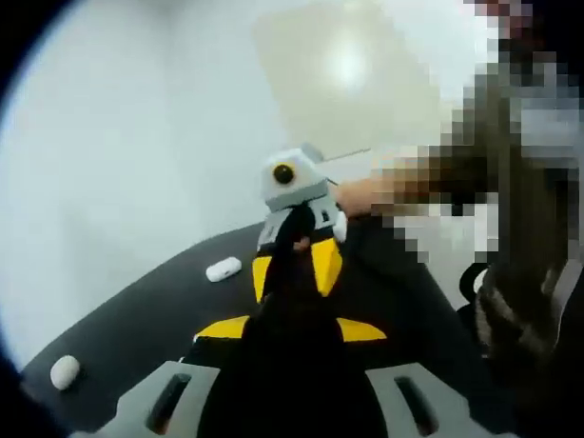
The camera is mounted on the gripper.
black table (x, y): (154, 315)
